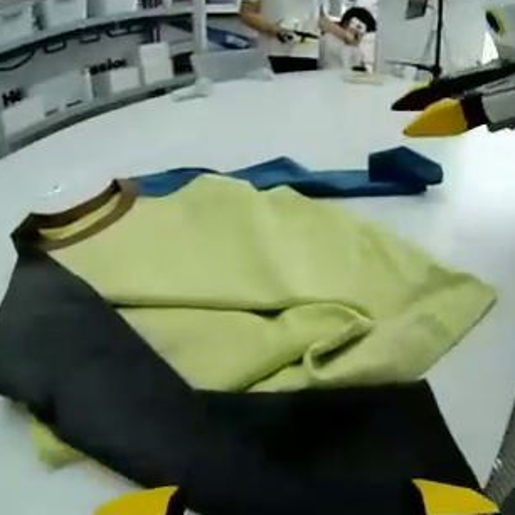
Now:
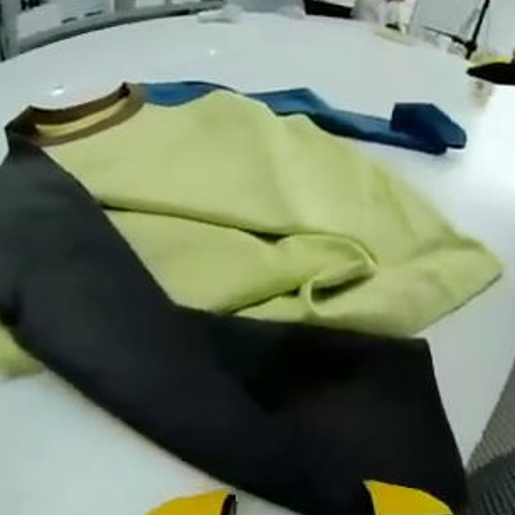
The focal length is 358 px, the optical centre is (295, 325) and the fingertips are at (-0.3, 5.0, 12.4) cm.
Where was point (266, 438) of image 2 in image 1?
[292, 494]
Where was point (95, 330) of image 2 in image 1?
[125, 420]
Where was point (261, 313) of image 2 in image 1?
[272, 386]
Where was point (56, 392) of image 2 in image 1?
[98, 477]
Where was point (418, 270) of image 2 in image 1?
[412, 316]
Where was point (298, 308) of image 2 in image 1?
[303, 376]
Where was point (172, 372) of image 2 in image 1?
[200, 449]
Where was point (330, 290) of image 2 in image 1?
[329, 354]
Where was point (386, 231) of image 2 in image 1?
[377, 286]
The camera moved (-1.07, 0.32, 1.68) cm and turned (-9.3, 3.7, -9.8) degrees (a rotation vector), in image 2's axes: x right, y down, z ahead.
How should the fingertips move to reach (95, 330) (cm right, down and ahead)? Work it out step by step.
Match in image 1: (125, 420)
Lens distortion: too large to triangulate
Estimated depth ≈ 13.8 cm
Right of the camera ≈ -8.7 cm
Down from the camera ≈ 0.2 cm
Offset = (right, down, depth) - fingertips = (-8.7, 0.2, 13.8) - (-0.3, 5.0, 12.4) = (-8.4, -4.8, 1.4) cm
Between the fingers? no
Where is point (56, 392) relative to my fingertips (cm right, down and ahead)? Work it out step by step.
Match in image 1: (98, 477)
Lens distortion: too large to triangulate
Estimated depth ≈ 13.1 cm
Right of the camera ≈ -10.6 cm
Down from the camera ≈ 3.0 cm
Offset = (right, down, depth) - fingertips = (-10.6, 3.0, 13.1) - (-0.3, 5.0, 12.4) = (-10.3, -2.0, 0.7) cm
Between the fingers? no
